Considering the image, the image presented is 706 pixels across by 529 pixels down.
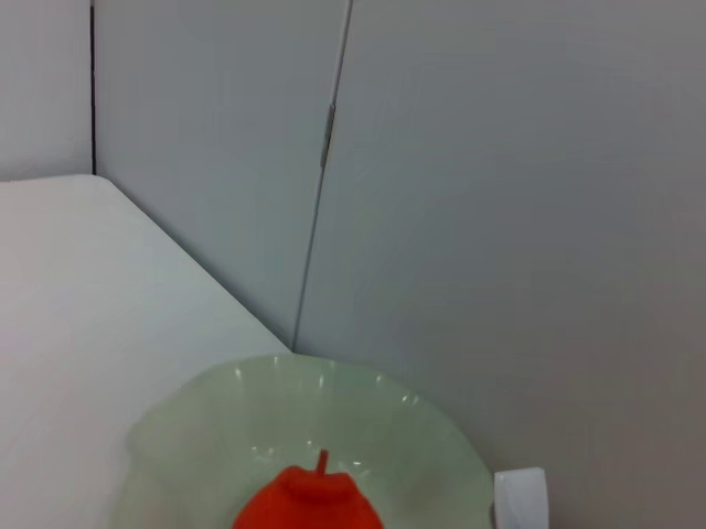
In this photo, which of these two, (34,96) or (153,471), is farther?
(34,96)

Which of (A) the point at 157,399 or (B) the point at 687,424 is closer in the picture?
(B) the point at 687,424

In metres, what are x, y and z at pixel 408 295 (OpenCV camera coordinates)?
(0.034, 0.021, 0.468)

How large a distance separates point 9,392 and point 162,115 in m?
0.317

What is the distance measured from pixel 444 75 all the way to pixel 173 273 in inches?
14.28

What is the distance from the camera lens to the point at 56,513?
1.319ft

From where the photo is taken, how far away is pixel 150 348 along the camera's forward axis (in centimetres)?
55.0

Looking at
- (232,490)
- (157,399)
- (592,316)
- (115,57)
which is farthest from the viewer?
(115,57)

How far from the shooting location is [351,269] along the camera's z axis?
51.0 cm

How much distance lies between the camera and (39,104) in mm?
749

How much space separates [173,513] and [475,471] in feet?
0.597

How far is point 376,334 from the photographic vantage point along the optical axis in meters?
0.505

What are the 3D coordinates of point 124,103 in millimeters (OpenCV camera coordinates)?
(-258, -178, 734)

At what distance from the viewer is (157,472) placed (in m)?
0.387

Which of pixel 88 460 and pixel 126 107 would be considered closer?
pixel 88 460

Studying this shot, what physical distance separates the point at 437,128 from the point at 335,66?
103 millimetres

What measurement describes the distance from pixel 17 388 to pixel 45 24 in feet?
1.381

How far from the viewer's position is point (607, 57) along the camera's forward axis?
330 millimetres

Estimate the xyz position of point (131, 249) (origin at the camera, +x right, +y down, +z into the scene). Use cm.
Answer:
(-23.1, -1.6, 67.9)

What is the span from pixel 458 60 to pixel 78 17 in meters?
0.517

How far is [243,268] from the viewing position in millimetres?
629

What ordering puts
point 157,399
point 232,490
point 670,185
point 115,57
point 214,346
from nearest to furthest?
point 670,185, point 232,490, point 157,399, point 214,346, point 115,57

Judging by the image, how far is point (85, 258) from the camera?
648 millimetres
